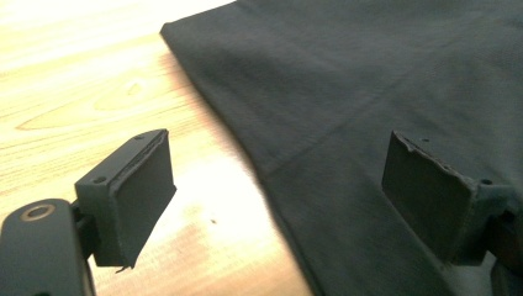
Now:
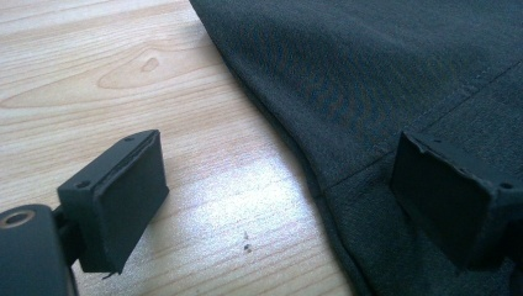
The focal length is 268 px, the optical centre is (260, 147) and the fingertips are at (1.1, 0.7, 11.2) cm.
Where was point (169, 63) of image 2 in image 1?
[149, 87]
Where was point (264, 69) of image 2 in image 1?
[222, 88]
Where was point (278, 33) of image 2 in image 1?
[231, 60]
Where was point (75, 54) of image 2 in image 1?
[74, 83]
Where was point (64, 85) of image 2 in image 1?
[68, 109]
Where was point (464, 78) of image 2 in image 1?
[369, 88]
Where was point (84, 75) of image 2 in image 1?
[83, 100]
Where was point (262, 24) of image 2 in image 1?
[218, 53]
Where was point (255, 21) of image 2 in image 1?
[213, 51]
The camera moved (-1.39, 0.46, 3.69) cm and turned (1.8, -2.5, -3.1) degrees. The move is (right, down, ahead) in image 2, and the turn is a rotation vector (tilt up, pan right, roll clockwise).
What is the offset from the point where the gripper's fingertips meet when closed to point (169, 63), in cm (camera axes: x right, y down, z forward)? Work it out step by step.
Same point in image 1: (149, 87)
Lens distortion: small
Corrected for the turn = (149, 87) rotated by (-1.8, 2.5, 3.1) degrees = (166, 91)
Disparity in y = 91 - 63 = 28 px
Pixels from centre = 91 - 147 = -56 px
Depth = (focal length × move down - pixels from centre × move ahead) / disparity = (268 × 0.46 - (-56) × 3.69) / 28 = (123.28 - (-206.64)) / 28 = 329.92 / 28 = 11.8 cm
Right of the camera = (x - centre x) × depth / focal length = (169 - 260) × 11.8 / 268 = -4.0 cm
Down from the camera = (y - centre y) × depth / focal length = (63 - 147) × 11.8 / 268 = -3.7 cm
Offset = (right, down, depth) - fingertips = (-4.0, -3.7, 11.8) - (1.1, 0.7, 11.2) = (-5.1, -4.4, 0.6) cm
If I closed now, would that point be between the fingertips? no
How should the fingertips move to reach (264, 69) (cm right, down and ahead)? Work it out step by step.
Same point in image 1: (222, 88)
Lens distortion: small
Corrected for the turn = (222, 88) rotated by (-1.8, 2.5, 3.1) degrees = (237, 95)
Disparity in x = 237 - 264 = -27 px
Pixels from centre = 237 - 260 = -23 px
Depth = (focal length × move right - pixels from centre × move ahead) / disparity = (268 × (-1.39) - (-23) × 3.69) / (-27) = (-372.52 - (-84.87)) / (-27) = -287.65 / (-27) = 10.7 cm
Right of the camera = (x - centre x) × depth / focal length = (264 - 260) × 10.7 / 268 = 0.2 cm
Down from the camera = (y - centre y) × depth / focal length = (69 - 147) × 10.7 / 268 = -3.1 cm
Offset = (right, down, depth) - fingertips = (0.2, -3.1, 10.7) - (1.1, 0.7, 11.2) = (-0.9, -3.8, -0.5) cm
If I closed now, would that point be between the fingertips? no
